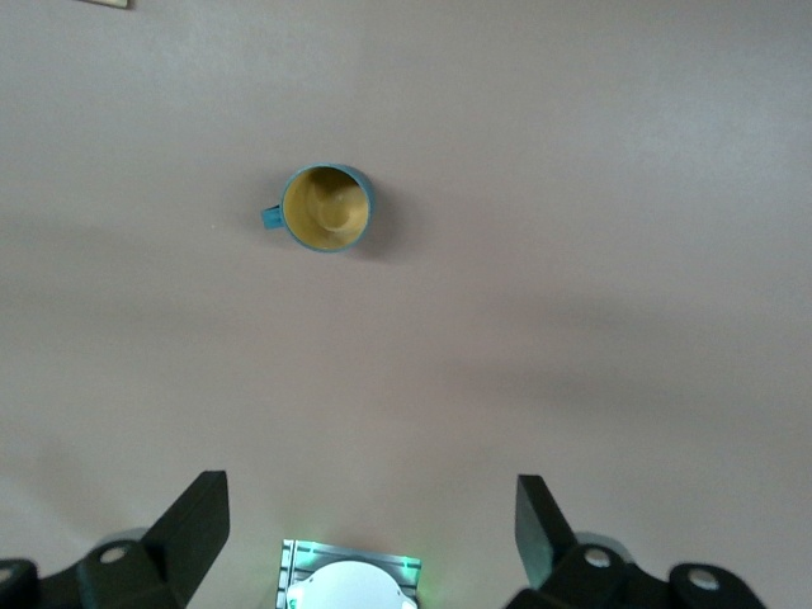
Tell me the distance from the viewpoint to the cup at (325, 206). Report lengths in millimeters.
The camera is 539 millimeters from the cup at (325, 206).

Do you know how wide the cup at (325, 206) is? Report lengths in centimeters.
Probably around 10.0 centimeters.

